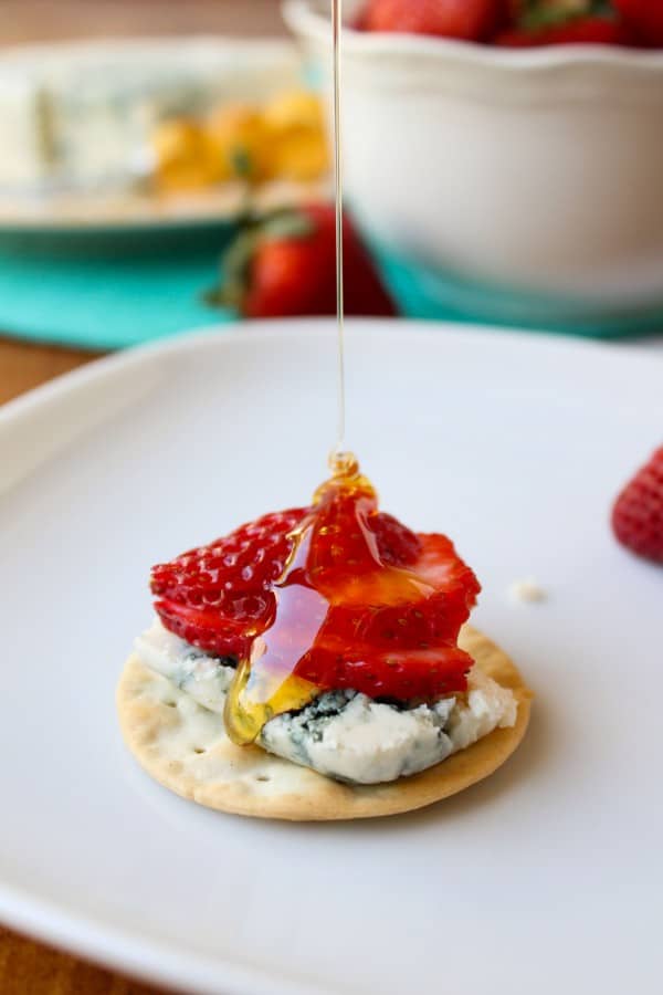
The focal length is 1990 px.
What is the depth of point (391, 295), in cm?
51.3
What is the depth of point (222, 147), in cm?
57.5
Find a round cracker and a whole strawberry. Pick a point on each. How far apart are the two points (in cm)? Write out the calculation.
Round cracker: at (286, 783), depth ≈ 28.4 cm
Whole strawberry: at (300, 268), depth ≈ 48.7 cm
Gap in the image plane ≈ 9.7 cm
Depth gap = 48.7 − 28.4 = 20.3 cm
Straight-line distance = √(gap in the image plane² + depth gap²) = √(9.7² + 20.3²) = 22.5 cm
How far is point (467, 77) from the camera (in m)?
0.42
